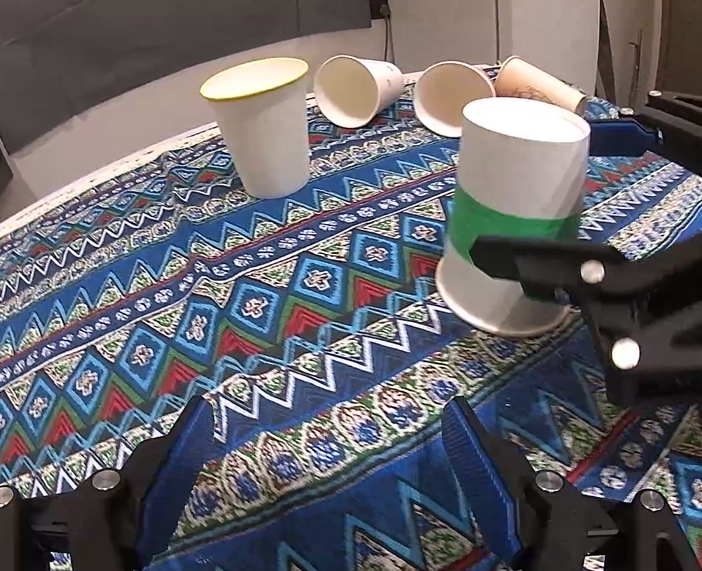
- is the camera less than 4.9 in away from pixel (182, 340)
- No
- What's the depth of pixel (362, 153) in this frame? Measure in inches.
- Around 12.6 in
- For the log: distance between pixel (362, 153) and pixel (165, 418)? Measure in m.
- Around 0.257 m
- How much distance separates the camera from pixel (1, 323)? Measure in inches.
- Around 8.3 in
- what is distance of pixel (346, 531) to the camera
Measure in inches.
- Around 4.5 in
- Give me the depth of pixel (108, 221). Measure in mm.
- Around 287 mm
